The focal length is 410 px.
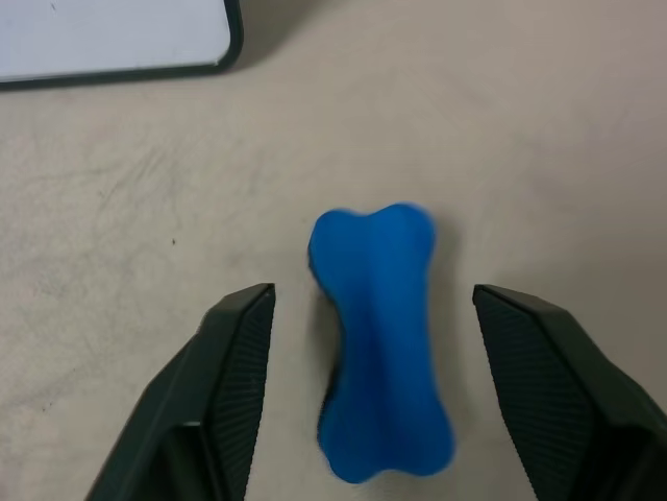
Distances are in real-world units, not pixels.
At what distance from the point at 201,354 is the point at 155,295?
2.60 inches

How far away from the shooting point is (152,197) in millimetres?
137

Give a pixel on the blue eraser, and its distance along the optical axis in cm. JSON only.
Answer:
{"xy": [380, 350], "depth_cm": 10.1}

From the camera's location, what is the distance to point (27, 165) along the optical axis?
140 millimetres

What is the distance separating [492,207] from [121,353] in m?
0.122

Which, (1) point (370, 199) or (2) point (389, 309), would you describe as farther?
(1) point (370, 199)

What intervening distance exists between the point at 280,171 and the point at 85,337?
79 mm

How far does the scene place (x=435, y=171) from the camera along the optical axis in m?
0.138

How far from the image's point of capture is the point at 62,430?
11.1 centimetres

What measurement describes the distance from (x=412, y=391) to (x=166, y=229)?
90 millimetres

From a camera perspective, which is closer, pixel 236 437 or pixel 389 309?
pixel 236 437

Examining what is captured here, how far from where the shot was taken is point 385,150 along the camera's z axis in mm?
142

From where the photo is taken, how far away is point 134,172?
0.140 m

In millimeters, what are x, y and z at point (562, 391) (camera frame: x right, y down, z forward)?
(38, 23, 66)

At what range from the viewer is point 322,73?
153 mm

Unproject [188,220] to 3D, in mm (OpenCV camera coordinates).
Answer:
(-46, -10, 134)

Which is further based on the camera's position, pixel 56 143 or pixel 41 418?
pixel 56 143

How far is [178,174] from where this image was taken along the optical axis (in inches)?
5.48
